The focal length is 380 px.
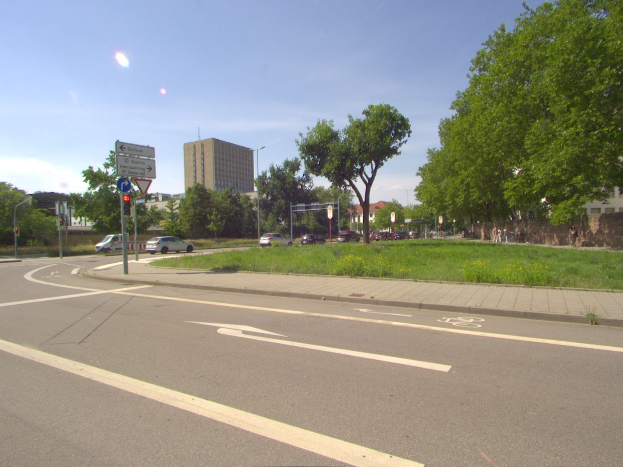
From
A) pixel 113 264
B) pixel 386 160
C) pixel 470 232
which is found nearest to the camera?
pixel 113 264

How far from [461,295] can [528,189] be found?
1059 inches

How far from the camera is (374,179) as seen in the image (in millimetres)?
29427

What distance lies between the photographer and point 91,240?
209ft

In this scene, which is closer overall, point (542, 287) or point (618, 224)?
point (542, 287)

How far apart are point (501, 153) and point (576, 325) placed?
118ft

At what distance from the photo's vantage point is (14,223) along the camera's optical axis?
41363mm

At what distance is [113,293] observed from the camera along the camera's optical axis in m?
11.0

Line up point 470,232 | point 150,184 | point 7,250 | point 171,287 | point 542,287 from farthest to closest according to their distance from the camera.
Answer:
point 470,232 > point 7,250 > point 150,184 > point 171,287 > point 542,287

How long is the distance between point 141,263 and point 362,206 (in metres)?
16.8

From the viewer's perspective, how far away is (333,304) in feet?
29.9

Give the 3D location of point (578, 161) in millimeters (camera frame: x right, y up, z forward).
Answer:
(16619, 4316, 24449)

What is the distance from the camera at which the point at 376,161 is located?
2935 centimetres

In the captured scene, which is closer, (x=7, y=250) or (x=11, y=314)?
(x=11, y=314)

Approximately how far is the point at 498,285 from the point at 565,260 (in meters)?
9.17

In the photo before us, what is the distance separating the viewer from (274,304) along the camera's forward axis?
30.0 feet

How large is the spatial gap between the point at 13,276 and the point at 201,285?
9898 mm

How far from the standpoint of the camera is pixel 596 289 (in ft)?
30.7

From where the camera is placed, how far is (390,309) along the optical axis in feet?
27.5

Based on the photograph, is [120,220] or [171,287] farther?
[120,220]

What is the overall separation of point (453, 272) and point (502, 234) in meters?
31.6

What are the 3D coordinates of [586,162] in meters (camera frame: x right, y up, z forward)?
(17.38, 4.35, 24.87)

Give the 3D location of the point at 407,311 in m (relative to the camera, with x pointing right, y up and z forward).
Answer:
(2.04, -1.59, 8.16)
